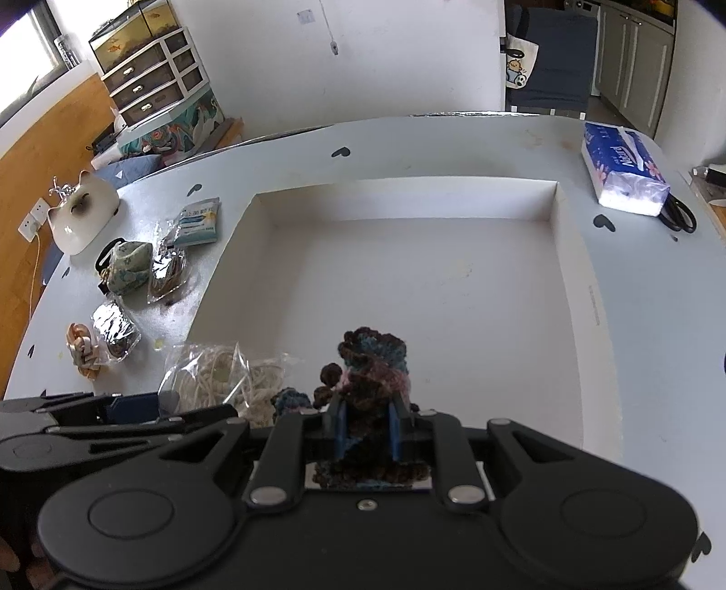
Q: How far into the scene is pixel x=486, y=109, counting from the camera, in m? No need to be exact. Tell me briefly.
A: Around 1.10m.
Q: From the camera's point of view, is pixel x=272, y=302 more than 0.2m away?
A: Yes
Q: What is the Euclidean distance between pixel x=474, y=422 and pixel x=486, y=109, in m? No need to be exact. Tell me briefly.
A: I'd say 1.31m.
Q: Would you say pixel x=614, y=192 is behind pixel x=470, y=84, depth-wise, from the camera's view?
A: No
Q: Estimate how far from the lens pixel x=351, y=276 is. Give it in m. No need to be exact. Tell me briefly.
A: The depth is 0.31m.
